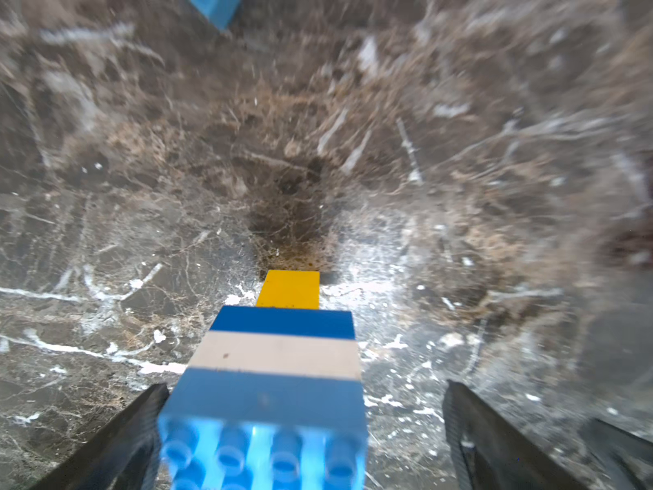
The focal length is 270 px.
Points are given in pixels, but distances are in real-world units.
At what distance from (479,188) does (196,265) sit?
16.9 cm

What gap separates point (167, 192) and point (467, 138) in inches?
6.47

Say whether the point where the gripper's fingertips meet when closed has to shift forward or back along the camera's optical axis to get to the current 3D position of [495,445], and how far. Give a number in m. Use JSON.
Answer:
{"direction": "back", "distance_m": 0.021}

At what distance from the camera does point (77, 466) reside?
0.188 feet

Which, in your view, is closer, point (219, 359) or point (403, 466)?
point (219, 359)

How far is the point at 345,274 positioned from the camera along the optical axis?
0.558 feet

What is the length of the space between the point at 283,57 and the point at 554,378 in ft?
0.830

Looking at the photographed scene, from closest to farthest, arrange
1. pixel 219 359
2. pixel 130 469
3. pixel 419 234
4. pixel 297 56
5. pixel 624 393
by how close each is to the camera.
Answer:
pixel 130 469
pixel 219 359
pixel 297 56
pixel 419 234
pixel 624 393

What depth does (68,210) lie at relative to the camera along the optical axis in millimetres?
153

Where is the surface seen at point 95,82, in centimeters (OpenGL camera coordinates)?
(-11.8, 7.8, -13.2)

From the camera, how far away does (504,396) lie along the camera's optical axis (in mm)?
204

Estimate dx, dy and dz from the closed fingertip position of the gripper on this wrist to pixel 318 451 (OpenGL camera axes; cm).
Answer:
(0.5, -0.6, 1.5)

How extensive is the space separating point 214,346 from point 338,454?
57 mm

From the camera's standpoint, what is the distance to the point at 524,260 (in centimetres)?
16.8

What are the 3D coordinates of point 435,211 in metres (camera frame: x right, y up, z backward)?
(0.060, 0.017, -0.158)

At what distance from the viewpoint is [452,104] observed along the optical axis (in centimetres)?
14.0

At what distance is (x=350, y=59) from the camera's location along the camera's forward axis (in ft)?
0.433

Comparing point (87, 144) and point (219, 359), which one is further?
point (87, 144)

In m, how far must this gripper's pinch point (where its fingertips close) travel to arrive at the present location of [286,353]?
0.018

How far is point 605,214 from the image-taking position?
0.160 meters

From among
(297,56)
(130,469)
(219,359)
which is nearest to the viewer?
(130,469)

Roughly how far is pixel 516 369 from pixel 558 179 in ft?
0.392

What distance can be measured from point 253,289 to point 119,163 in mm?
102

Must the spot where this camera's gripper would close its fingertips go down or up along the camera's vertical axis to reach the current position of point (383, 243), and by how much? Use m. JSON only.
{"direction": "up", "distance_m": 0.051}

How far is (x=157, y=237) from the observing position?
160mm

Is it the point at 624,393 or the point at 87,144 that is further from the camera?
the point at 624,393

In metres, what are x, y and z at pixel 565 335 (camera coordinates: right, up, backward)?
(0.151, -0.054, -0.186)
